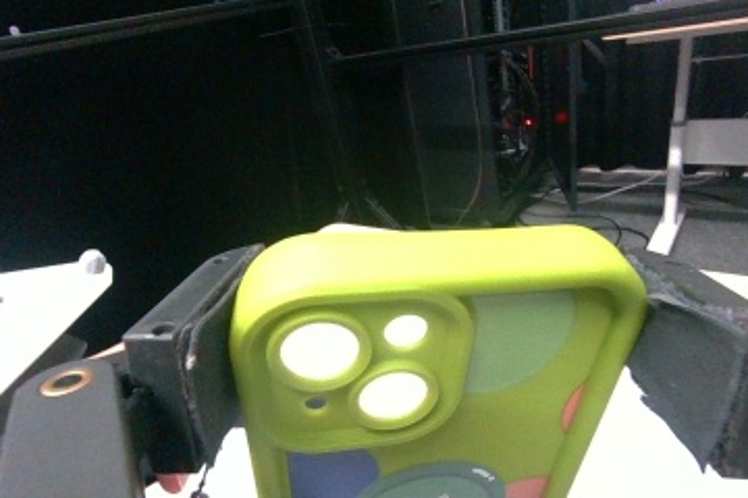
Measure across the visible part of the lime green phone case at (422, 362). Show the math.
Actual size ≈ 7.0 cm
Edges: (233, 362), (624, 362)
Size in pixels = 624 − 233 = 391 px
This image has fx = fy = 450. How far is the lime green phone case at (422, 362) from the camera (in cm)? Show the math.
Depth = focal length × actual size / size in pixels = 450 × 7.0 / 391 = 8.1 cm
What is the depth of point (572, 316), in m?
0.080
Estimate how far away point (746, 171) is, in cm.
181.7
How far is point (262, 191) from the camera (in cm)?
143.5
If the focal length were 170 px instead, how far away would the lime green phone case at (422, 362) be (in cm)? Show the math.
Depth = focal length × actual size / size in pixels = 170 × 7.0 / 391 = 3.0 cm
